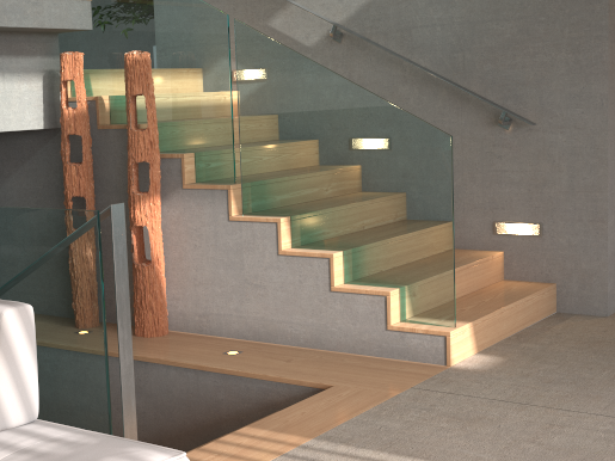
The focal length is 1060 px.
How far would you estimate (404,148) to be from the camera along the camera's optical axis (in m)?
5.26

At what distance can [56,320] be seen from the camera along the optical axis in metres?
3.71

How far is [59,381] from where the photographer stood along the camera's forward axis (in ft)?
12.3

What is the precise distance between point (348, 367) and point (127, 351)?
1.63 meters

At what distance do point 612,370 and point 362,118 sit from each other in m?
1.70

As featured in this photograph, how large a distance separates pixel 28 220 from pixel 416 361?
7.51 feet

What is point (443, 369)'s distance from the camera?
202 inches

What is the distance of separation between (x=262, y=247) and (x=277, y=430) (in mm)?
1624

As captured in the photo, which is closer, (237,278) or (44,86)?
(237,278)

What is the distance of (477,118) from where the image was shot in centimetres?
647

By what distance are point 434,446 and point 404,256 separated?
148 cm

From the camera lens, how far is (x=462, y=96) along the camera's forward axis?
21.3 feet

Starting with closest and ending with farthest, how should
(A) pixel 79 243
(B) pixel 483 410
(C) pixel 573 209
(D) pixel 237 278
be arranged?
(A) pixel 79 243 → (B) pixel 483 410 → (D) pixel 237 278 → (C) pixel 573 209

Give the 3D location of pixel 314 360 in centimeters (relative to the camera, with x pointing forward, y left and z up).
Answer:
(537, -3, -66)

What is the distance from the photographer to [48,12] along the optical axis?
19.3 feet

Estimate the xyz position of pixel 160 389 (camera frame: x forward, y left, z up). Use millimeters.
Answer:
(5504, 772, -838)

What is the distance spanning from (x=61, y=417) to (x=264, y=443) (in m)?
0.81

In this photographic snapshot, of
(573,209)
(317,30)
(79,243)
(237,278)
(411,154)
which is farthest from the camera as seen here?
(317,30)

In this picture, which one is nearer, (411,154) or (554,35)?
(411,154)

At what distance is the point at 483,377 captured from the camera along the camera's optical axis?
195 inches

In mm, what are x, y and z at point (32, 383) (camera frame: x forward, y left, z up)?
(3181, 841, -470)

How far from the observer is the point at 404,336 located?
5.30 meters
